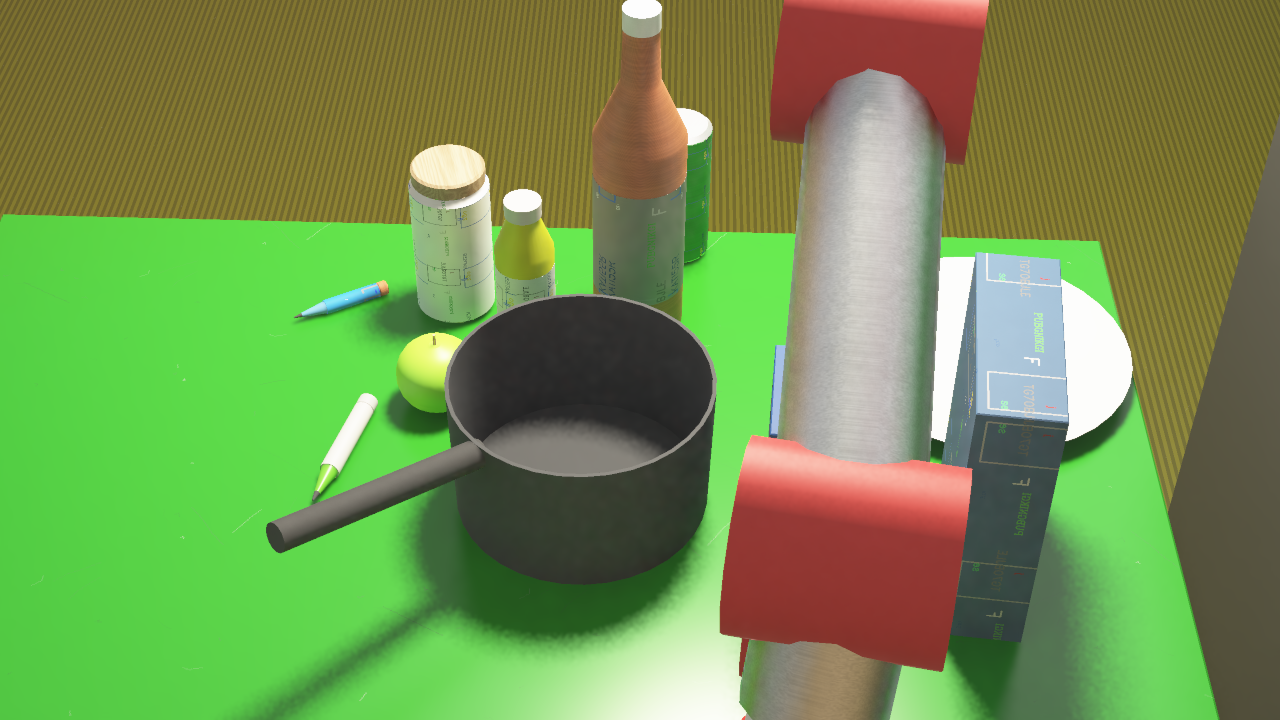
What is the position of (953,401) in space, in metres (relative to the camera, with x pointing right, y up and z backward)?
(0.235, -0.031, -1.427)

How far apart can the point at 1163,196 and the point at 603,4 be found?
3.677 feet

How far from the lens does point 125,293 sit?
1646 millimetres

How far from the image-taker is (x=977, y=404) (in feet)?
4.04

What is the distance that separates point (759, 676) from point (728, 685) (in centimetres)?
59.2

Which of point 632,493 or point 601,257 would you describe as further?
point 601,257

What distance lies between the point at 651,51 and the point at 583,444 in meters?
0.31

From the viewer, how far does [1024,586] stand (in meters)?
1.33

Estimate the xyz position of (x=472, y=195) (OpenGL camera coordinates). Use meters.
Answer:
(-0.135, 0.133, -1.541)

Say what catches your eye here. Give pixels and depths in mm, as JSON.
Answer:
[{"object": "jar", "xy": [452, 233], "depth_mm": 1550}, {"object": "marker", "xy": [348, 299], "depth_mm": 1627}]

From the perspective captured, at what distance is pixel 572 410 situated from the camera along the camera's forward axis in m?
1.54

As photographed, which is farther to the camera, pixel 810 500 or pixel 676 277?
pixel 676 277

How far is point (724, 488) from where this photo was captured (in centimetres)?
147.8

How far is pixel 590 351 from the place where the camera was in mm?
1506

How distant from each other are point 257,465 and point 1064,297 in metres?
0.69

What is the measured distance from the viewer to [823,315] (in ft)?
2.52

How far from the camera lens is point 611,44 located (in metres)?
3.53

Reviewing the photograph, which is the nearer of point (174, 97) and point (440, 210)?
point (440, 210)
